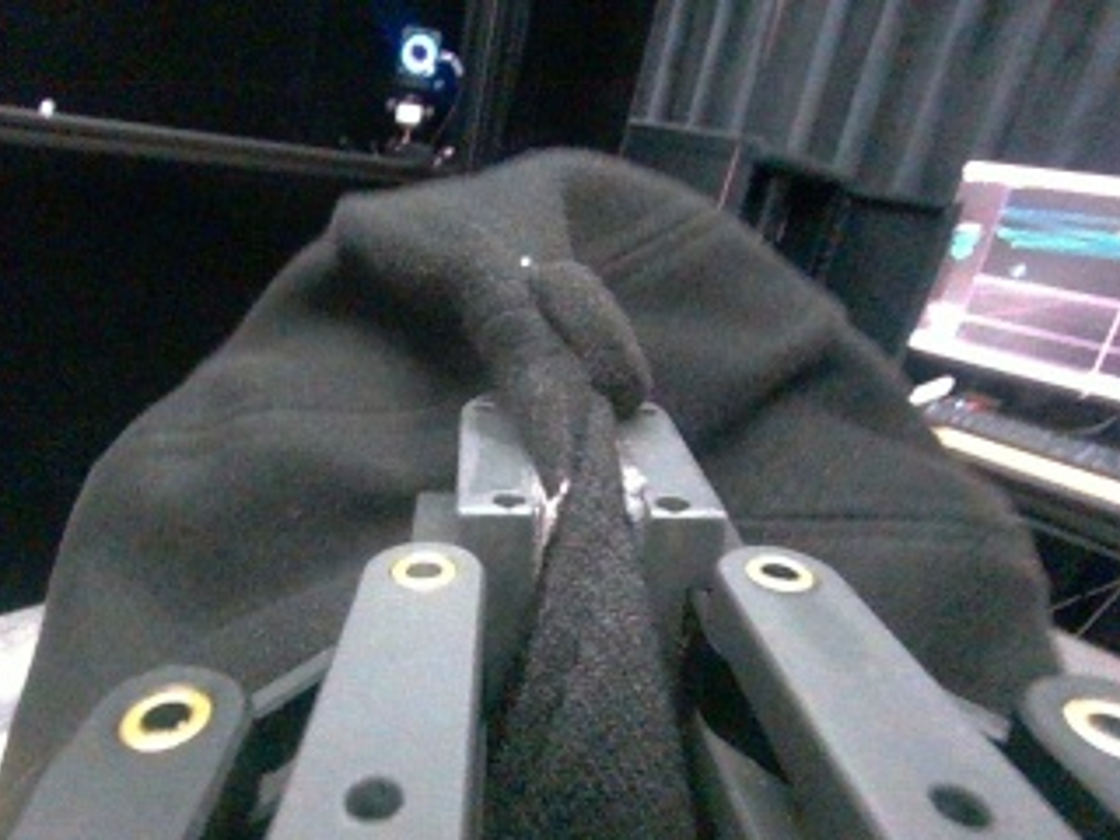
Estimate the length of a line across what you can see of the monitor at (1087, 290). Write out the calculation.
Physical size ≈ 39.2 cm
Endpoints: (1066, 387), (1113, 178)
Size in pixels = √((1113 − 1066)² + (387 − 178)²) = 214 px
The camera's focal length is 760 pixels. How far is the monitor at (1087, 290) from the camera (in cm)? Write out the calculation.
Depth = focal length × physical size / size in pixels = 760 × 39.2 / 214 = 139.2 cm
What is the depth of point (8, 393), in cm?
115.1
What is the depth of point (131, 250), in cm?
117.0
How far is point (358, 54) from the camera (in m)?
1.426
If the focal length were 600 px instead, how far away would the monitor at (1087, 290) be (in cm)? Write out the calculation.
Depth = focal length × physical size / size in pixels = 600 × 39.2 / 214 = 109.9 cm
